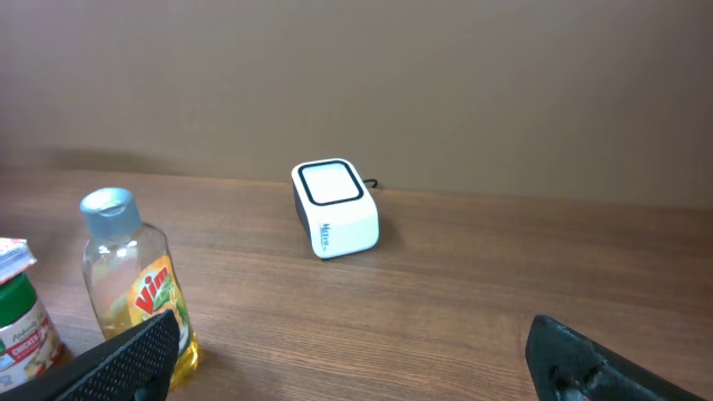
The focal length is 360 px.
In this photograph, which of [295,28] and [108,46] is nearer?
[295,28]

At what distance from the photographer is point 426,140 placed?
58.5 cm

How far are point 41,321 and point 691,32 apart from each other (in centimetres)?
76.8

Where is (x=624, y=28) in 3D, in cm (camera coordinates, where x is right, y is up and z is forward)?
(35.1, 22.2, 46.2)

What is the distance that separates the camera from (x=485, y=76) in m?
0.523

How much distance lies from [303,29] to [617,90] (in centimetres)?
45.7

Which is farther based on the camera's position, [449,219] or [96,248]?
[449,219]

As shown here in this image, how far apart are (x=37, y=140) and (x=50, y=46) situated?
0.224 metres

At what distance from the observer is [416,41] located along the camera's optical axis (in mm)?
522

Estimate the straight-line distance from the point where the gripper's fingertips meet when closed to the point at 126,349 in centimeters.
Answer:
5.1

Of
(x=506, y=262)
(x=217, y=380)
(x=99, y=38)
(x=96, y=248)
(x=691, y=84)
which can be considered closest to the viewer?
(x=96, y=248)

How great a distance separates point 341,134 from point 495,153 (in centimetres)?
25.0

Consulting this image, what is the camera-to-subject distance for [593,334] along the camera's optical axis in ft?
1.088

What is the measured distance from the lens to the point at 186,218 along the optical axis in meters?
0.556

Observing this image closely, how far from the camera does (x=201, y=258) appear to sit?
454 millimetres

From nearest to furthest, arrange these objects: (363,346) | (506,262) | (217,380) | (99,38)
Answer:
(217,380) < (363,346) < (506,262) < (99,38)

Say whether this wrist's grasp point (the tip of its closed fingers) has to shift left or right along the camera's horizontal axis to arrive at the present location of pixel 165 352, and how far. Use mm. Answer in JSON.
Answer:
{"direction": "left", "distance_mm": 46}

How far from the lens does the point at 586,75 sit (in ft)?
1.623

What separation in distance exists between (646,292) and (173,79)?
2.443ft

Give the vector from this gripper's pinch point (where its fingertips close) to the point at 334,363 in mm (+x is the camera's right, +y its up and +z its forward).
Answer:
(-15, -106, 214)

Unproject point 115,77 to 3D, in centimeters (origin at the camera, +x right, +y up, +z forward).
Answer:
(-43.4, 22.3, 65.4)

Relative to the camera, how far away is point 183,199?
615 mm

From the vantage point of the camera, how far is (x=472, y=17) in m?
0.492

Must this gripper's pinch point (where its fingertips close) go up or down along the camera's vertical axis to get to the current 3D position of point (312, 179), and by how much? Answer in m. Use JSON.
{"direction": "up", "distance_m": 0.061}

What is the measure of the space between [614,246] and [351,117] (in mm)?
413

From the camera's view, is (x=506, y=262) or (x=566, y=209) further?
(x=566, y=209)

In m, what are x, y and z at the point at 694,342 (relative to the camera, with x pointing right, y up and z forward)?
(0.306, -0.128, 0.322)
